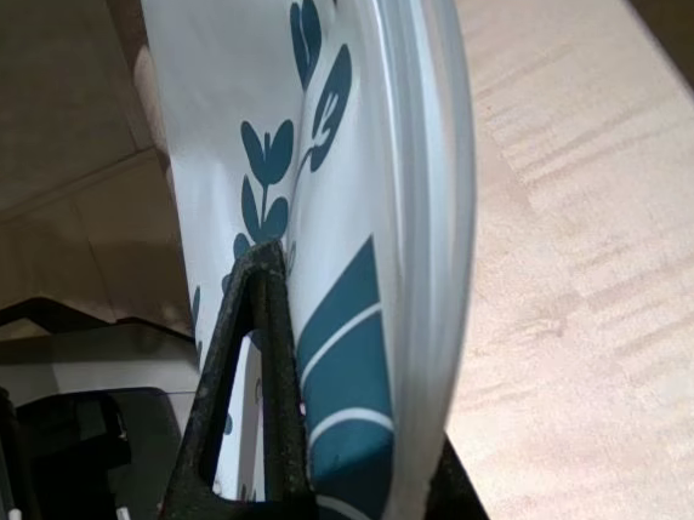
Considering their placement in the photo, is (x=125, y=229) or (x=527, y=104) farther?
(x=125, y=229)

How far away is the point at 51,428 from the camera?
82.9cm

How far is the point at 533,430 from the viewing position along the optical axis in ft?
0.923

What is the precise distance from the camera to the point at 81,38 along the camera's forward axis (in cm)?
136.2

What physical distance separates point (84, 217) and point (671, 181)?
1.044m

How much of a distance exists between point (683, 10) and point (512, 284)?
0.476 feet

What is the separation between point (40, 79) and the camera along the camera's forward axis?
133.4 centimetres

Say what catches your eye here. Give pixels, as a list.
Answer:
- bag (285, 12)

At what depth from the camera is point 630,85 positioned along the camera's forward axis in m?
0.338

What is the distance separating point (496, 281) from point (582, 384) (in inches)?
1.88

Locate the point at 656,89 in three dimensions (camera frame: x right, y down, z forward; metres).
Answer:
(0.122, -0.068, 0.337)

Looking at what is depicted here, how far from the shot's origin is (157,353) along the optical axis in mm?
832

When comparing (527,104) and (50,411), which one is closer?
(527,104)

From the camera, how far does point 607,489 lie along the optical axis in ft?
0.895

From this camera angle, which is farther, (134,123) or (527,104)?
(134,123)

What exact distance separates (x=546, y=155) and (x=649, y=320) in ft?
0.248

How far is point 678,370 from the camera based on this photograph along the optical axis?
28.9 centimetres

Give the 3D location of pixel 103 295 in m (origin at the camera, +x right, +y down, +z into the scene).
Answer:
(-0.370, 0.053, 1.151)
